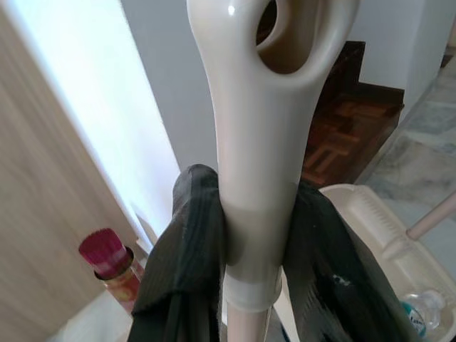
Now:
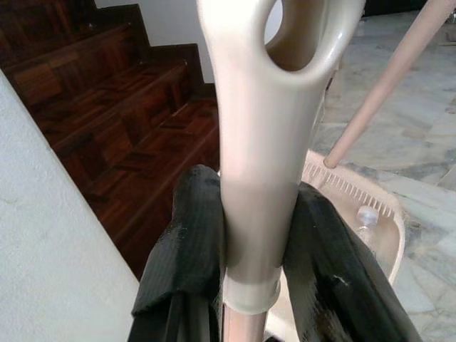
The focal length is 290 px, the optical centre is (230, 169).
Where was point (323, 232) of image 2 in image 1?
on the gripper
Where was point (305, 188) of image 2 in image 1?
on the gripper
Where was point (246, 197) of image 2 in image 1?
moved
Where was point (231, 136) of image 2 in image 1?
moved
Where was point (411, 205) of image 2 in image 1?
out of view
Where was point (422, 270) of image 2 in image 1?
out of view
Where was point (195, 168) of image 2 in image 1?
on the gripper
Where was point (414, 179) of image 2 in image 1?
out of view
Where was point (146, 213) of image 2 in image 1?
hidden
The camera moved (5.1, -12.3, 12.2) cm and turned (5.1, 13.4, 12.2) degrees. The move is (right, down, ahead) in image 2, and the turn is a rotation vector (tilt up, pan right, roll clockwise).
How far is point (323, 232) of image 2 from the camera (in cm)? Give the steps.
Same point in image 1: it moves with the camera, so can't triangulate
Depth by eye ~ 6.8 cm
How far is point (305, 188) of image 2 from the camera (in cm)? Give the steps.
Same point in image 1: it moves with the camera, so can't triangulate
Depth by eye ~ 8.8 cm
